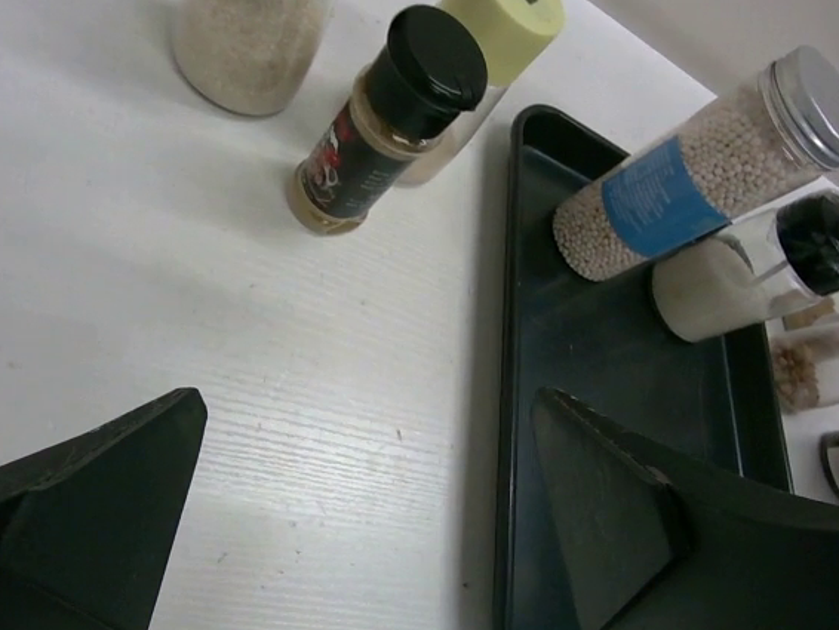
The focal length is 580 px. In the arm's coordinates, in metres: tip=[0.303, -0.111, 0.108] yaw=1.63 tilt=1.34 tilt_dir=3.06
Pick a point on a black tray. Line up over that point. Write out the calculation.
Black tray: at (580, 337)
Spot straight below the gripper: (243, 466)
Offset right in the image ≈ 0.197 m
Offset up in the image ≈ 0.096 m
Image right, in the arm's axes = (cos(yaw), sin(yaw)) = (cos(1.63), sin(1.63)) = (-0.059, 0.998)
Image up, in the arm's axes = (-sin(yaw), cos(yaw)) = (-0.998, -0.059)
Move = offset right × image right + offset up × image up = 0.197 × (-0.059, 0.998) + 0.096 × (-0.998, -0.059) = (-0.107, 0.191) m
Target = tip + move = (0.303, -0.111) + (-0.107, 0.191) = (0.196, 0.080) m
Distance to move = √((-0.107)² + 0.191²) = 0.219 m
Already lined up (within 0.02 m)? 0.219 ≥ 0.02, so no
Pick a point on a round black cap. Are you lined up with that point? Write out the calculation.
Round black cap: at (426, 77)
Spot straight below the gripper: (243, 466)
Offset right in the image ≈ 0.016 m
Offset up in the image ≈ 0.111 m
Image right, in the arm's axes = (cos(yaw), sin(yaw)) = (cos(1.63), sin(1.63)) = (-0.059, 0.998)
Image up, in the arm's axes = (-sin(yaw), cos(yaw)) = (-0.998, -0.059)
Move = offset right × image right + offset up × image up = 0.016 × (-0.059, 0.998) + 0.111 × (-0.998, -0.059) = (-0.112, 0.009) m
Target = tip + move = (0.303, -0.111) + (-0.112, 0.009) = (0.191, -0.102) m
Distance to move = √((-0.112)² + 0.009²) = 0.112 m
Lined up (within 0.02 m)? 0.112 ≥ 0.02, so no
